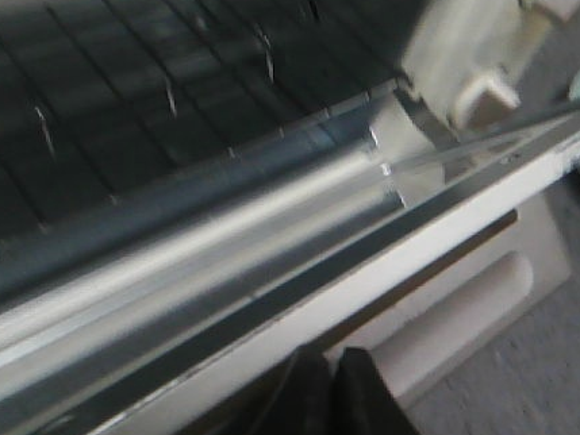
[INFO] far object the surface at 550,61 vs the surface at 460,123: the surface at 550,61
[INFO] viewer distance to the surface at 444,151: 284 mm
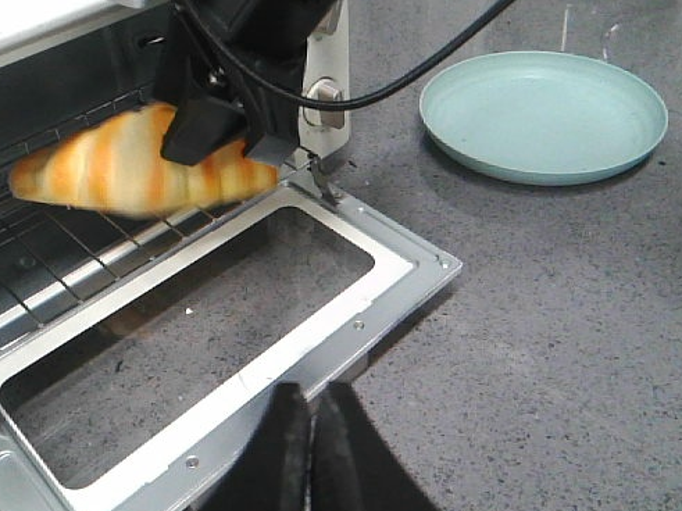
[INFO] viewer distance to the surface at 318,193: 477 mm
